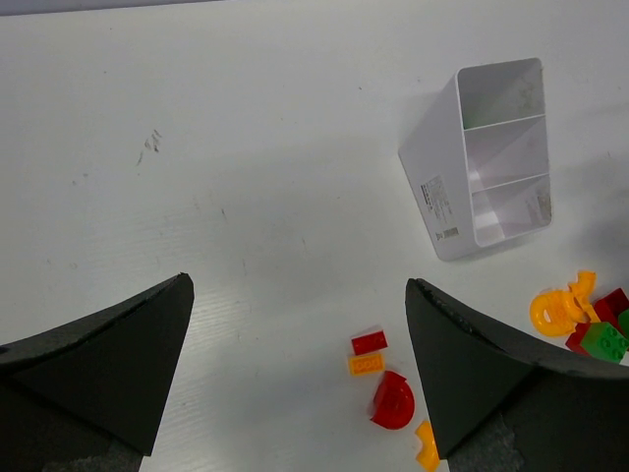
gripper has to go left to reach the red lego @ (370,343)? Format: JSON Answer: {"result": false}
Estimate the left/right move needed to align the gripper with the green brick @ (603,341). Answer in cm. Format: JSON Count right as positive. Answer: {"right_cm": 30.1}
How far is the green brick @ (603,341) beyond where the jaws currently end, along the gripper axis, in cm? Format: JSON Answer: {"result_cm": 8.8}
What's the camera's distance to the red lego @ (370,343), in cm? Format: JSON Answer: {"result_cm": 37.0}
